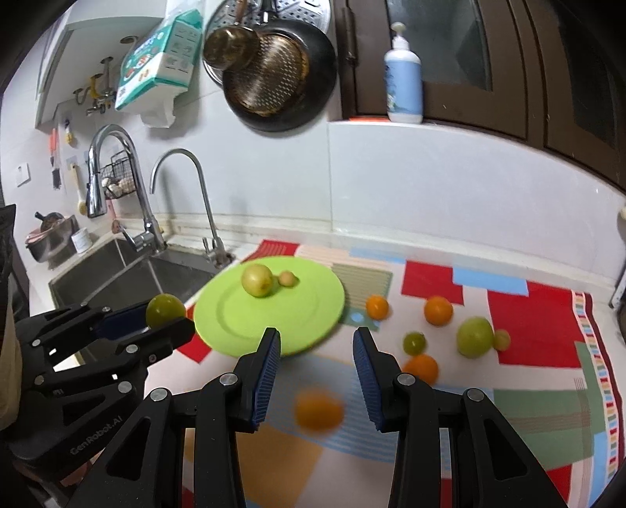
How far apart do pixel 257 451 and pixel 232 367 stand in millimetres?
111

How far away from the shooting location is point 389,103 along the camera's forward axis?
31.3cm

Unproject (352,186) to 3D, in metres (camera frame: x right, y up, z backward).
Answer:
(0.063, 0.145, -0.402)

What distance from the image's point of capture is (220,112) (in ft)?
1.323

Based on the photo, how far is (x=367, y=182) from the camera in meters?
0.388

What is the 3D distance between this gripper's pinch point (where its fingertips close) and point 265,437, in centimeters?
14.5

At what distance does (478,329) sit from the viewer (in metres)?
0.225

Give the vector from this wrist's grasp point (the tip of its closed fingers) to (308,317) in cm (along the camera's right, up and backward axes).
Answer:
(-1.2, -2.9, -18.8)

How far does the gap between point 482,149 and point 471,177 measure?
0.175 ft

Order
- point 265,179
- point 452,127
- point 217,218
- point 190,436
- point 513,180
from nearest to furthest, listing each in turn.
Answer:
point 190,436, point 513,180, point 452,127, point 265,179, point 217,218

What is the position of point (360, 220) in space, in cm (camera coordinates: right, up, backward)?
(8.2, 8.9, -43.1)

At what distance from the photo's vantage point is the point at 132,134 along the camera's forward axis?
1.728 feet

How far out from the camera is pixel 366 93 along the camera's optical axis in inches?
13.91

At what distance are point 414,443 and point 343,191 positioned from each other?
0.410 meters

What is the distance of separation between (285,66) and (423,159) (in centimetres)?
26.6

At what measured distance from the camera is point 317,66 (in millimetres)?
273

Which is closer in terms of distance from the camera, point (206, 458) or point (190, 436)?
point (206, 458)

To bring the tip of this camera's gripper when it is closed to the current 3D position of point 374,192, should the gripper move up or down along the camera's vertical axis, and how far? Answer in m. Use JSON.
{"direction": "up", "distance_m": 0.168}

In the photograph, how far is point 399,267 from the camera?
39.8 cm

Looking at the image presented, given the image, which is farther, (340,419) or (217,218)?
(217,218)

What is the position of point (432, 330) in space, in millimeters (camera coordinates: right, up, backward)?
(153, -82, -286)

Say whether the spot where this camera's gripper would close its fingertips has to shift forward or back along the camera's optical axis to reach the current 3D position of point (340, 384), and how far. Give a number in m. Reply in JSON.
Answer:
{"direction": "forward", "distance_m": 0.107}

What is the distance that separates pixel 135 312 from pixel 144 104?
538 mm

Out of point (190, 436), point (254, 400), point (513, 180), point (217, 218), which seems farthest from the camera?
point (217, 218)

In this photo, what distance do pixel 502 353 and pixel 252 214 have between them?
1.757 feet

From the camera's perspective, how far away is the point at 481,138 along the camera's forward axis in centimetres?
26.7

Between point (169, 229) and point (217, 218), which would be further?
point (169, 229)
